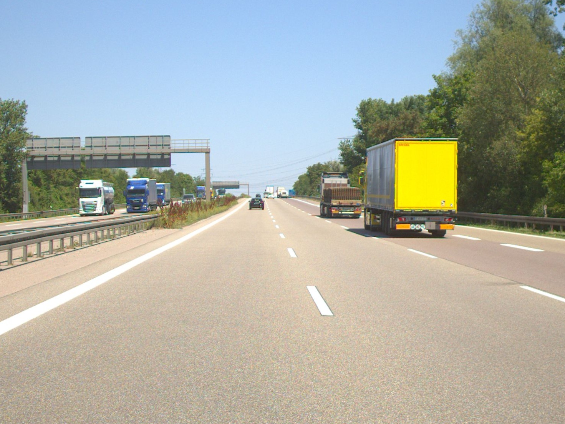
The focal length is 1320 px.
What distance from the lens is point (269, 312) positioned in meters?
17.7

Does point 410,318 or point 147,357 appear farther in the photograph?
point 410,318

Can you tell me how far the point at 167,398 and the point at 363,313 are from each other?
7979 millimetres

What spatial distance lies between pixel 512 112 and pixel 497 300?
199 feet

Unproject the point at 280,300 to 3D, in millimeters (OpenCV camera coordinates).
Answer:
(-32, 1316, 19864)

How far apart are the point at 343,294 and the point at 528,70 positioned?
6044 cm

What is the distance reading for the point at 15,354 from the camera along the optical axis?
42.2ft

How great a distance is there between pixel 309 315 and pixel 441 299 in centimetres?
352

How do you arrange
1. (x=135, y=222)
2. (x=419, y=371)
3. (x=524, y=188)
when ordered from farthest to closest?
1. (x=524, y=188)
2. (x=135, y=222)
3. (x=419, y=371)

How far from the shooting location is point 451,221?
177ft

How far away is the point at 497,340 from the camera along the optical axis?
1452 centimetres

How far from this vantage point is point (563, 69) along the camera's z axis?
79030mm

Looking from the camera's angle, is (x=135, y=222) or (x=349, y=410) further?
(x=135, y=222)

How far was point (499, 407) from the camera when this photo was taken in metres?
9.73

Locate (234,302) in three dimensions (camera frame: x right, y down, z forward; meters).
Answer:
(-0.70, 1.32, 19.44)

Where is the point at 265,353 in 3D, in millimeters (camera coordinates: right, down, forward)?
(-170, 1393, 13071)

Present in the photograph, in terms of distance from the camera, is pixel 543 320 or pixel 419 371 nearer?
pixel 419 371

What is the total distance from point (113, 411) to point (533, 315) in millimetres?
9320

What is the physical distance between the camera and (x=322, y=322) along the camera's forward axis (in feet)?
53.9

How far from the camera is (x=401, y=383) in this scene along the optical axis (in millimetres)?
11015

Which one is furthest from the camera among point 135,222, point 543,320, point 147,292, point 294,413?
point 135,222

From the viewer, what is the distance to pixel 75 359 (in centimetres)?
1247

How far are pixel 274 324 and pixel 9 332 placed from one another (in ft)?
10.4
